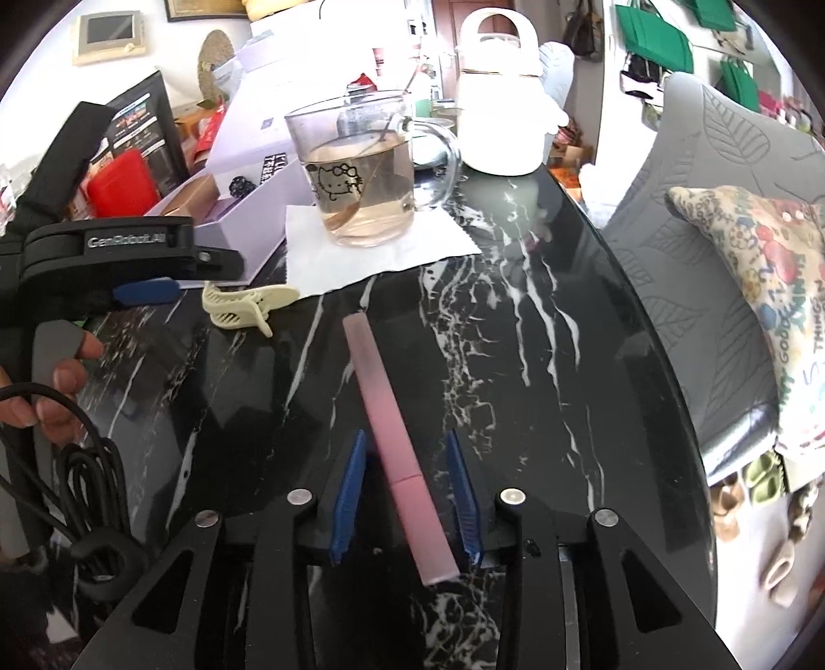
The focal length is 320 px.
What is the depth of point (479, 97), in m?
0.229
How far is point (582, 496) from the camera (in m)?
0.107
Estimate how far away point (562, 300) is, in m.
0.175
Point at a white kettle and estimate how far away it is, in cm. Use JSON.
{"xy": [502, 103], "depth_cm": 22.4}
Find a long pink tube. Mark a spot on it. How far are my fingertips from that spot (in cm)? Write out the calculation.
Where the fingertips would meet: pixel (408, 439), depth: about 12.9 cm
Long pink tube: pixel (397, 453), depth: about 12.3 cm
Ahead = object depth - fingertip depth = 12.3 - 12.9 = -0.6 cm
Right of the fingertips: about -0.5 cm
Down from the fingertips: about 0.4 cm
Distance = sqrt(ahead^2 + right^2 + down^2) = sqrt((-0.6)^2 + (-0.5)^2 + 0.4^2) = 0.9 cm
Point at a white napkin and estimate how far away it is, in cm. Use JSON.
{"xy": [376, 252], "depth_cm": 21.8}
